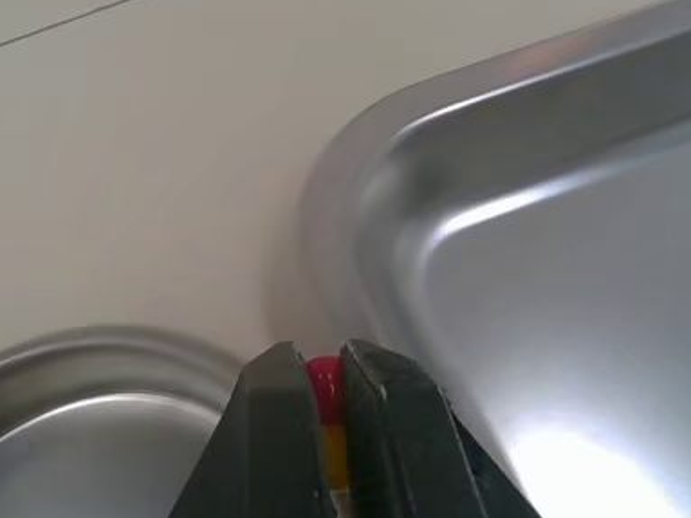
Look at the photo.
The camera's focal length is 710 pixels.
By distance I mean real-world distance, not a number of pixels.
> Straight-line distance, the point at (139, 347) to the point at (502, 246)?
A string stretched from the point at (139, 347) to the point at (502, 246) would measure 9.5cm.
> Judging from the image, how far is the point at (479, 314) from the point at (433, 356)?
A string stretched from the point at (479, 314) to the point at (433, 356) would measure 1.6cm.
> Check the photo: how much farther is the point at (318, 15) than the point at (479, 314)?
The range offset of the point at (318, 15) beyond the point at (479, 314) is 6.0cm.
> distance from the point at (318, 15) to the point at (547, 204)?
Measured point to point, the point at (318, 15) and the point at (547, 204) are 10.0cm apart.
